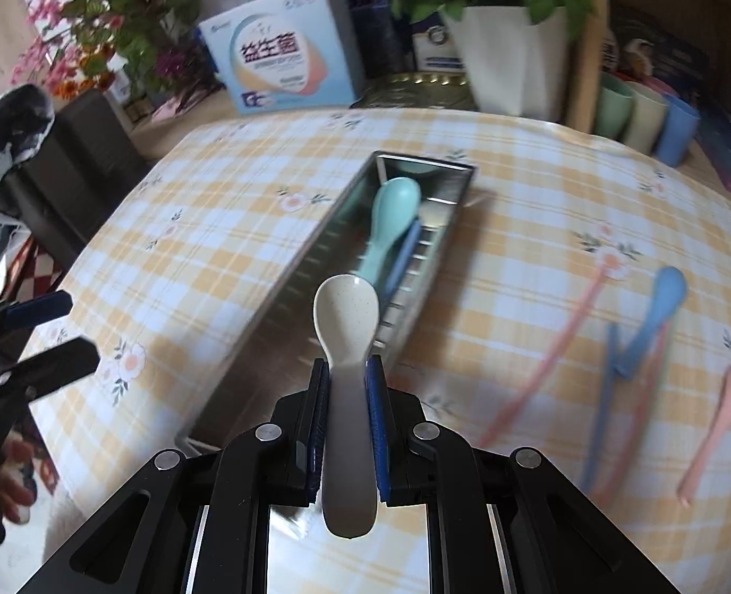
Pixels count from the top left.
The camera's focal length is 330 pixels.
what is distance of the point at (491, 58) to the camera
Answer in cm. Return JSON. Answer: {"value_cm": 29.3}
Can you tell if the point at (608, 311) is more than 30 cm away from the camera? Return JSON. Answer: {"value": false}
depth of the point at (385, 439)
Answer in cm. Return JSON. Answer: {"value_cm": 7.8}
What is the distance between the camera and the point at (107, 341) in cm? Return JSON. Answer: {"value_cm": 26.7}
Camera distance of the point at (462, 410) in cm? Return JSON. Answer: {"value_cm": 18.9}
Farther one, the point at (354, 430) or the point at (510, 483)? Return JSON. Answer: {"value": "point at (354, 430)"}
